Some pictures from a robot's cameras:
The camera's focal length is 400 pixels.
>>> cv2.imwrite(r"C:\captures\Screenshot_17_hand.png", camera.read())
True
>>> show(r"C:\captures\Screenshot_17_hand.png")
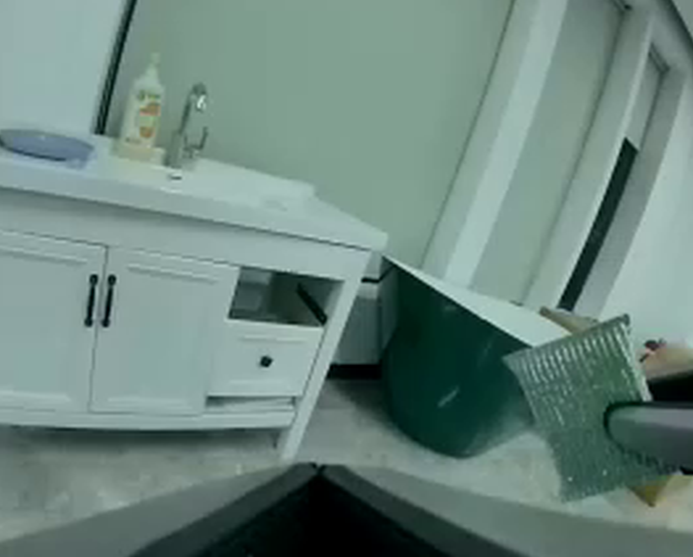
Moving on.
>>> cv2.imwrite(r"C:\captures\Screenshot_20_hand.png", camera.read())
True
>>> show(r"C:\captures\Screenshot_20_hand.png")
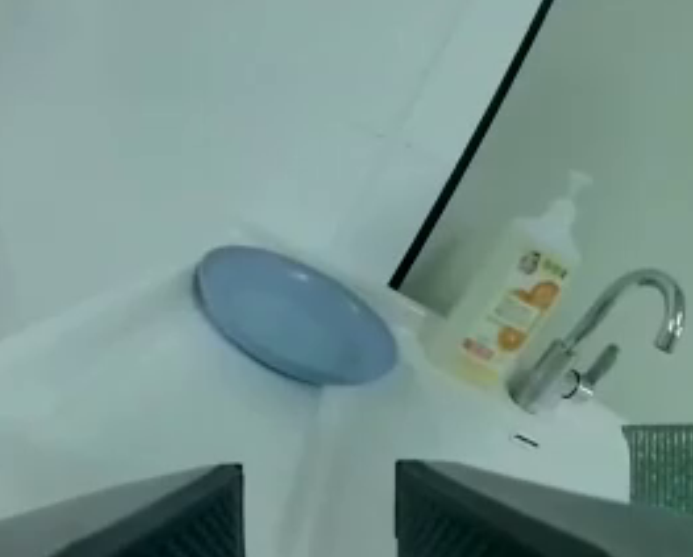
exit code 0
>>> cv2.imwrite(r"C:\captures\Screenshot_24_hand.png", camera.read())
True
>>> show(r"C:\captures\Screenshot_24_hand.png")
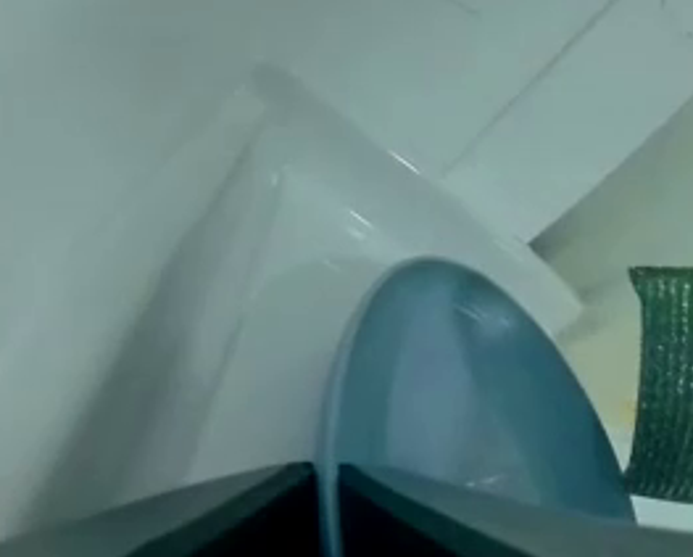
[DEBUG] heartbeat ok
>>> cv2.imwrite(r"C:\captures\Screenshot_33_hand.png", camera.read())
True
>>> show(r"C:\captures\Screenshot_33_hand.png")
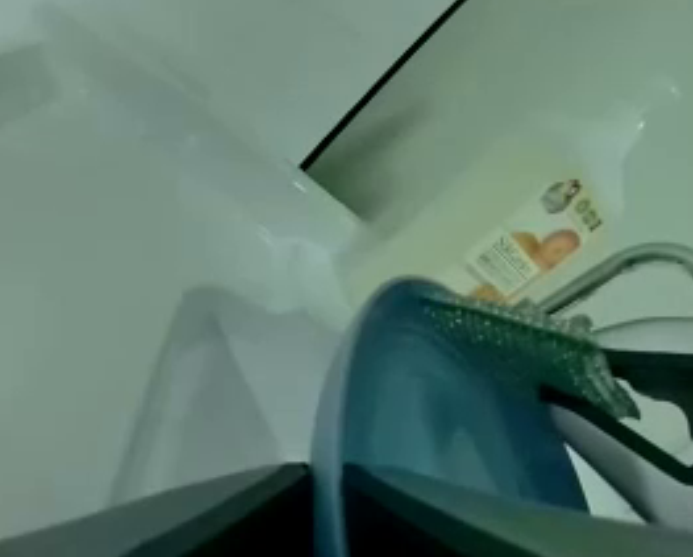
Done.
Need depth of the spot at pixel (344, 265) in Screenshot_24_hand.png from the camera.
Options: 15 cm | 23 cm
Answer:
23 cm
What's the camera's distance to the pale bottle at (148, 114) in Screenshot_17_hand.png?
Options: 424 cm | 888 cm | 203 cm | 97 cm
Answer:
97 cm
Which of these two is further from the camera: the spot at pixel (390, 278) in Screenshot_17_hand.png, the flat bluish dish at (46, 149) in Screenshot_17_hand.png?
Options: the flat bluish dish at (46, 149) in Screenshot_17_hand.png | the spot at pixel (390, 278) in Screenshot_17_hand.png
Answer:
the spot at pixel (390, 278) in Screenshot_17_hand.png
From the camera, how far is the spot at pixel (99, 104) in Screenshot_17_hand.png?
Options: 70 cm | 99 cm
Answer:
99 cm
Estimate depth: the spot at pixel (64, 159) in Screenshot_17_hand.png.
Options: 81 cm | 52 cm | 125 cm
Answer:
81 cm
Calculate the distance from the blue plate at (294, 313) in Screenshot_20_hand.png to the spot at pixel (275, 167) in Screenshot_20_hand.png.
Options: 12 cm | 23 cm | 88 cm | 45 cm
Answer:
23 cm
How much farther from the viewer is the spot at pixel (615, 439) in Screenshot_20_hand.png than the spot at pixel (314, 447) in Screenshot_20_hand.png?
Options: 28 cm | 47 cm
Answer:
28 cm
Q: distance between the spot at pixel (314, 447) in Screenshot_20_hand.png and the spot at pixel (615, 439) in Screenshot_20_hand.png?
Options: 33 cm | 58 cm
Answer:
58 cm
